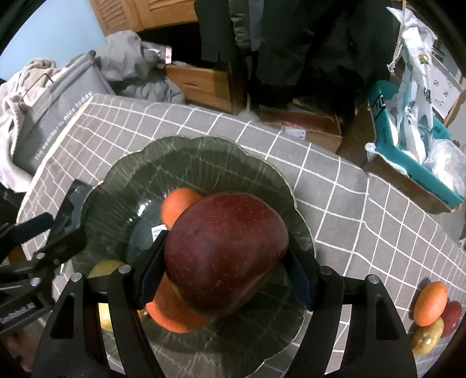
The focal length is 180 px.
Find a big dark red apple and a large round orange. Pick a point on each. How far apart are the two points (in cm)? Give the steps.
Big dark red apple: at (227, 243), depth ≈ 7.2 cm
Large round orange: at (178, 200), depth ≈ 16.4 cm
Gap in the image plane ≈ 4.6 cm
Depth gap = 16.4 − 7.2 = 9.2 cm
Total distance = √(gap in the image plane² + depth gap²) = √(4.6² + 9.2²) = 10.3 cm
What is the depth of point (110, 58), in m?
0.411
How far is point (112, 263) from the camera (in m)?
0.140
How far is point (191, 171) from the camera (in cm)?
21.0
